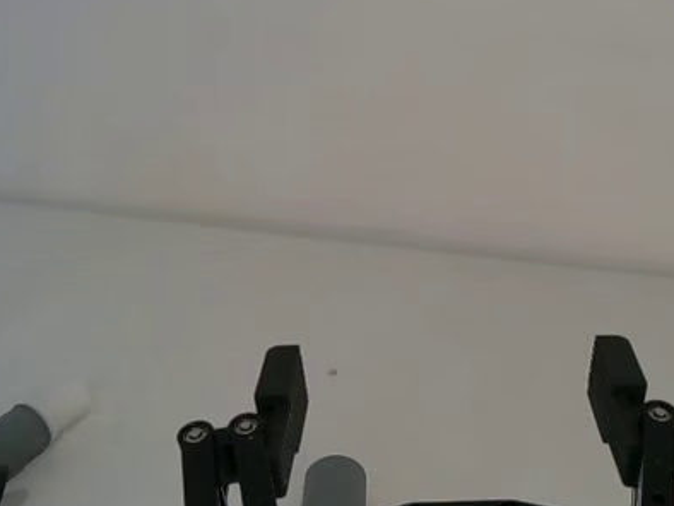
### Has the point at (632, 267) got more than 20 centimeters of space between it and the camera?
A. No B. Yes
B.

### From where the camera stands, is the point at (146, 448) or the point at (199, 264) closer?
A. the point at (146, 448) B. the point at (199, 264)
A.

### Tell me how far into the scene the point at (5, 435) sits, measured from the camera.
A. 19 centimeters B. 33 centimeters
B.

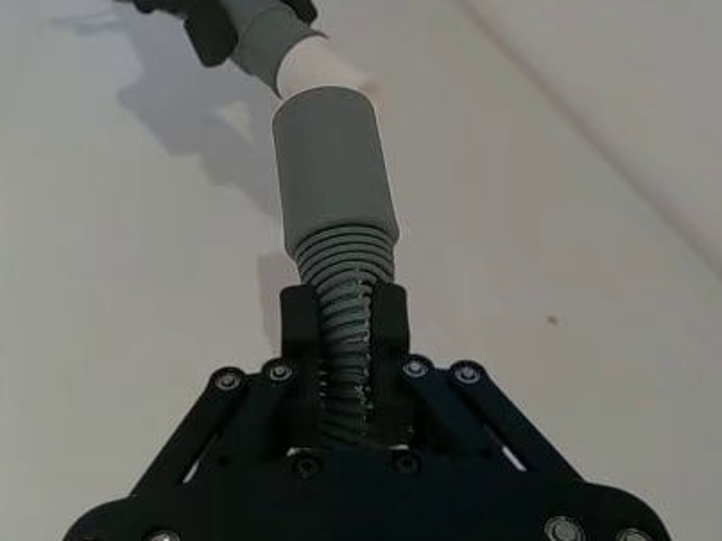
### Has the point at (608, 197) got more than 30 centimeters of space between it and the camera?
A. Yes B. No
A.

### From where the camera stands, is the point at (144, 309) or the point at (95, 4) closer?
A. the point at (144, 309) B. the point at (95, 4)
A.

### Tell me how far into the scene the point at (559, 76) sits, measured from the camera.
A. 78 centimeters B. 35 centimeters C. 52 centimeters D. 23 centimeters
C.

